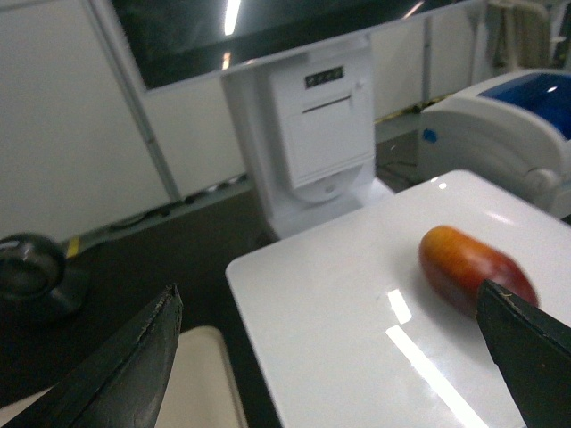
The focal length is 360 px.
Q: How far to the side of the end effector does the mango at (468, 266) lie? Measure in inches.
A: Probably 5.4 in right.
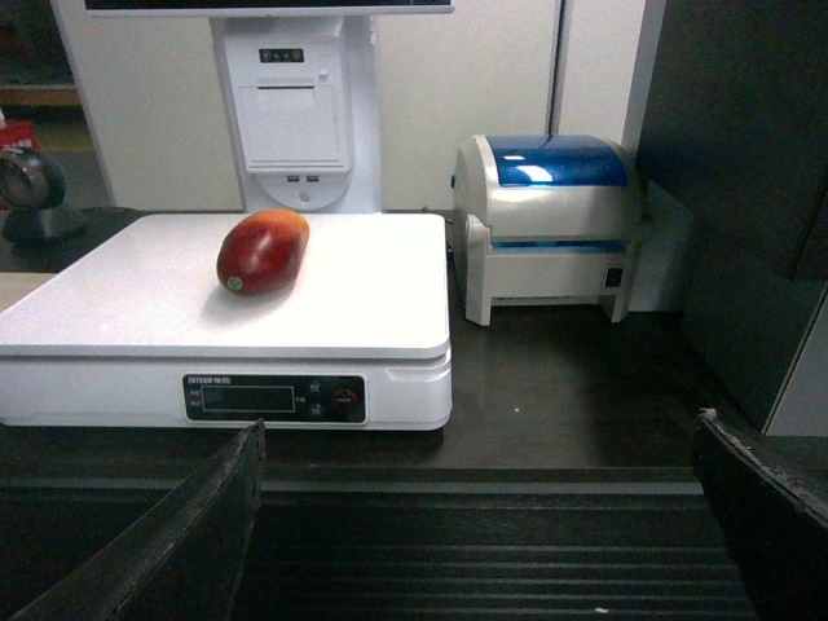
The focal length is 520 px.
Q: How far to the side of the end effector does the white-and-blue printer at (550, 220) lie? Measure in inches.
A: Probably 4.2 in right.
